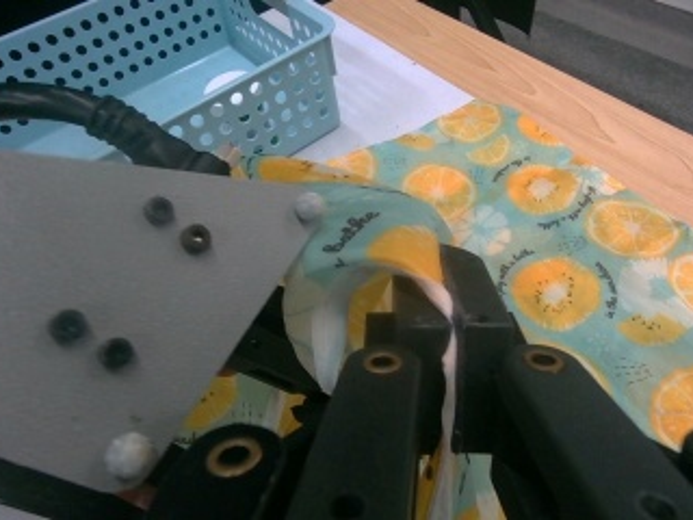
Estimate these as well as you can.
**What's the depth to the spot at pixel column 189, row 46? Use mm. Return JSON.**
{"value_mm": 474}

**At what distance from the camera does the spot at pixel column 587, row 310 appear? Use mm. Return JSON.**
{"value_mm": 252}

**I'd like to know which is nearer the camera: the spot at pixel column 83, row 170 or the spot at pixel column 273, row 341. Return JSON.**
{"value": "spot at pixel column 83, row 170"}

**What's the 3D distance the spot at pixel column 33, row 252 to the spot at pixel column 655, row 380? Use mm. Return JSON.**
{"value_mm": 259}

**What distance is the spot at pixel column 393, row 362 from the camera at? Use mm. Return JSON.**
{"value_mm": 71}

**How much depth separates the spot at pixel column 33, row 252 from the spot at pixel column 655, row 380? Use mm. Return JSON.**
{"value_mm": 140}

